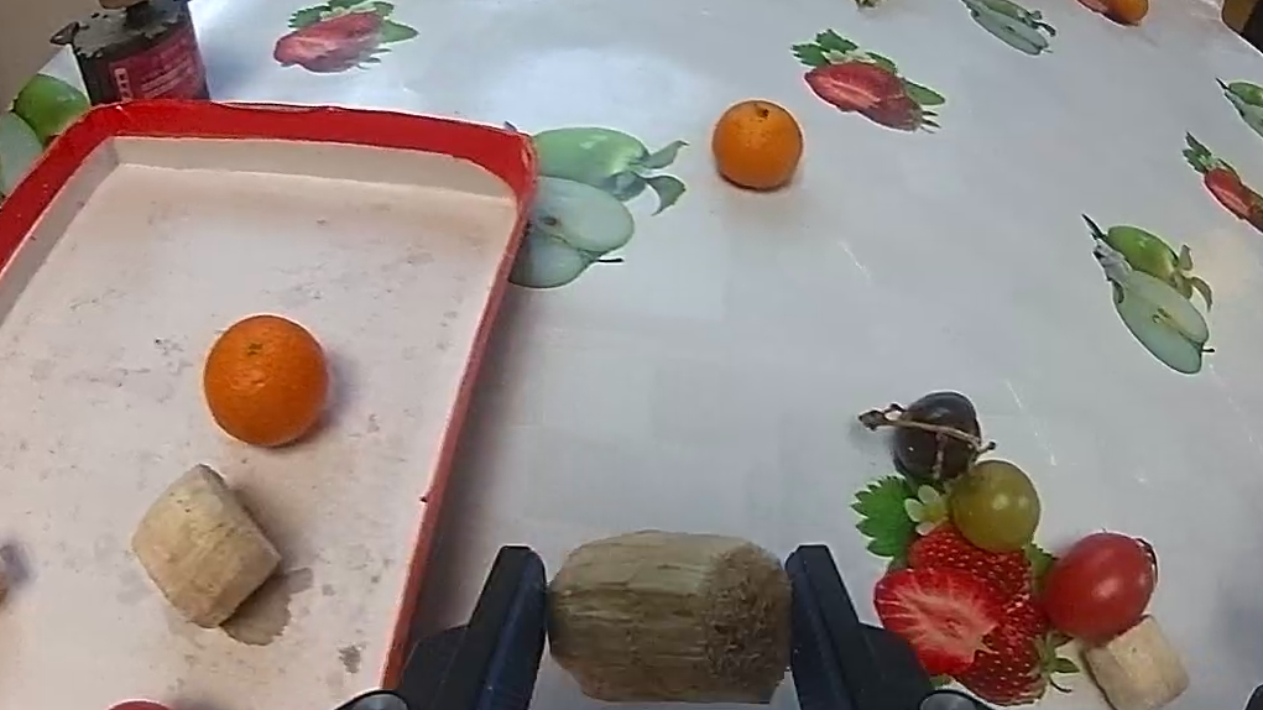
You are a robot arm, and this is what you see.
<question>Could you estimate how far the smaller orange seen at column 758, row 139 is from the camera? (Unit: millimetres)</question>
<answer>275</answer>
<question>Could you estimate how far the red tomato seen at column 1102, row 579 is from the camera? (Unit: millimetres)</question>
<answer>181</answer>
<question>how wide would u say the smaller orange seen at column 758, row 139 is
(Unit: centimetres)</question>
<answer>3.5</answer>
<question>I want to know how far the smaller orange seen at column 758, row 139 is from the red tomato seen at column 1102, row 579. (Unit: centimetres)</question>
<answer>19.3</answer>
